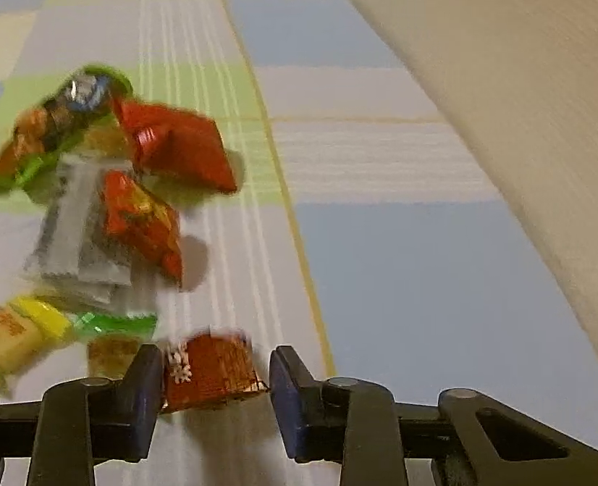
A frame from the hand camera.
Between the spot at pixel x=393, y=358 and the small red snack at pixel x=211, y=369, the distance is 3 inches.
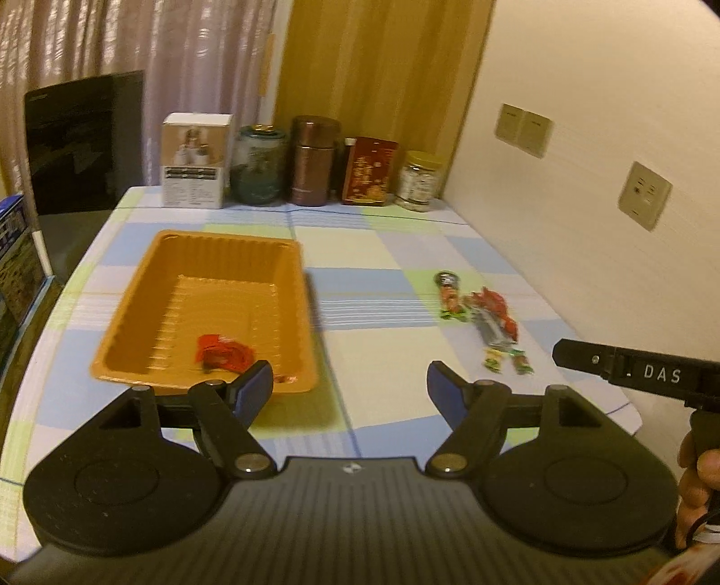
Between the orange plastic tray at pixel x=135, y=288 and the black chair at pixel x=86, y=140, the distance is 25 inches.
